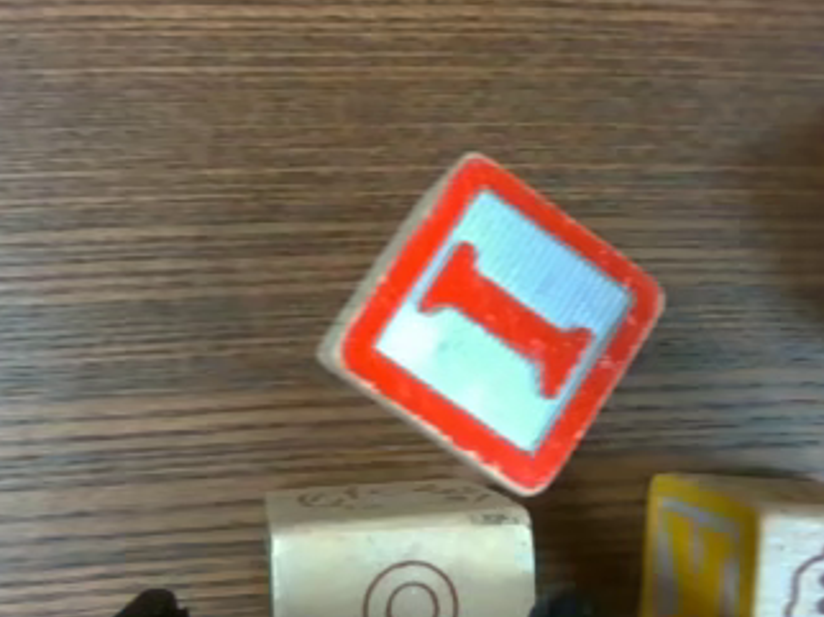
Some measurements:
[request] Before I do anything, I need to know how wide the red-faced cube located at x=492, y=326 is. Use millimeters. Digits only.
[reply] 31
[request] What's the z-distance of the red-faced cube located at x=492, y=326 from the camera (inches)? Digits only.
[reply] 3.8
